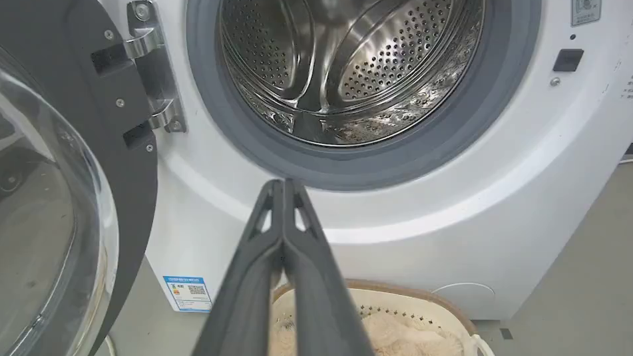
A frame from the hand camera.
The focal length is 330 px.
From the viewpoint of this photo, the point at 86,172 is 0.204 m away.
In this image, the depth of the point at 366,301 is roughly 0.517 m.
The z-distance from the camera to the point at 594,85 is 0.329 m.
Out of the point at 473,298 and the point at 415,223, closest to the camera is the point at 415,223.
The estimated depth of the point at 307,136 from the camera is 0.482 m.
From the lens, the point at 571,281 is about 0.683 m away.
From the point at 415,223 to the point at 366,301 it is 0.156 m.
